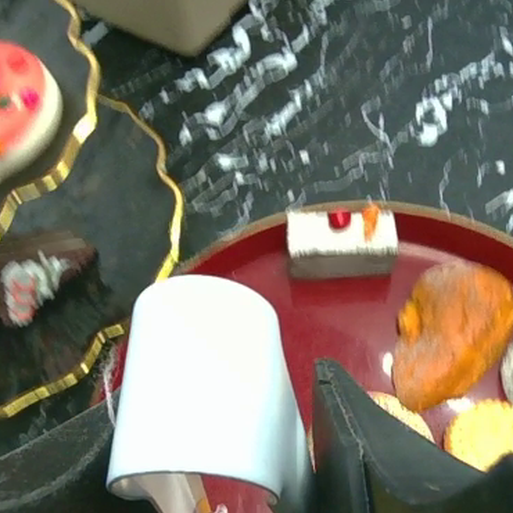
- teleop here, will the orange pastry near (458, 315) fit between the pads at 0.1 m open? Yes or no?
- yes
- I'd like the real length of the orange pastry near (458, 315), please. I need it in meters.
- 0.094 m
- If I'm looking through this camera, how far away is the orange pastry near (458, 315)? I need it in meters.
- 0.335 m
